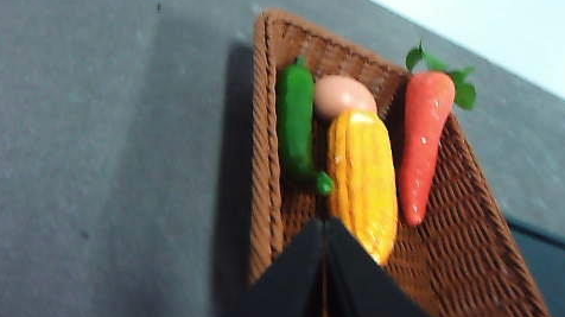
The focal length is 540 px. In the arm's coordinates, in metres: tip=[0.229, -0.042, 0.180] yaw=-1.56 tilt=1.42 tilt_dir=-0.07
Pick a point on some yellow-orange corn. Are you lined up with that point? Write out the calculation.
Yellow-orange corn: at (362, 184)
Where the gripper would land, going straight down: below the image
Gap right in the image ≈ 0.084 m
Gap up in the image ≈ 0.176 m
Image right, in the arm's axes = (cos(yaw), sin(yaw)) = (cos(-1.56), sin(-1.56)) = (0.011, -1.000)
Image up, in the arm's axes = (-sin(yaw), cos(yaw)) = (1.000, 0.011)
Move = gap right * image right + gap up * image up = 0.084 * (0.011, -1.000) + 0.176 * (1.000, 0.011) = (0.177, -0.082) m
New position = tip + move = (0.229, -0.042) + (0.177, -0.082) = (0.406, -0.124) m
Length of the move = sqrt(0.177^2 + (-0.082)^2) = 0.195 m
Lined up (within 0.02 m)? 0.195 >= 0.02, so no
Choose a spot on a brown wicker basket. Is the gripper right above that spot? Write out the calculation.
Brown wicker basket: at (476, 273)
Where the gripper would land, going straight down: below the image
Gap right in the image ≈ 0.185 m
Gap up in the image ≈ 0.165 m
Image right, in the arm's axes = (cos(yaw), sin(yaw)) = (cos(-1.56), sin(-1.56)) = (0.011, -1.000)
Image up, in the arm's axes = (-sin(yaw), cos(yaw)) = (1.000, 0.011)
Move = gap right * image right + gap up * image up = 0.185 * (0.011, -1.000) + 0.165 * (1.000, 0.011) = (0.167, -0.183) m
New position = tip + move = (0.229, -0.042) + (0.167, -0.183) = (0.396, -0.225) m
Length of the move = sqrt(0.167^2 + (-0.183)^2) = 0.248 m
Lined up (within 0.02 m)? 0.248 >= 0.02, so no
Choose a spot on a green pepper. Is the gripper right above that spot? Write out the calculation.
Green pepper: at (294, 124)
Where the gripper would land, going straight down: below the image
Gap right in the image ≈ 0.038 m
Gap up in the image ≈ 0.229 m
Image right, in the arm's axes = (cos(yaw), sin(yaw)) = (cos(-1.56), sin(-1.56)) = (0.011, -1.000)
Image up, in the arm's axes = (-sin(yaw), cos(yaw)) = (1.000, 0.011)
Move = gap right * image right + gap up * image up = 0.038 * (0.011, -1.000) + 0.229 * (1.000, 0.011) = (0.229, -0.035) m
New position = tip + move = (0.229, -0.042) + (0.229, -0.035) = (0.458, -0.077) m
Length of the move = sqrt(0.229^2 + (-0.035)^2) = 0.232 m
Lined up (within 0.02 m)? 0.232 >= 0.02, so no
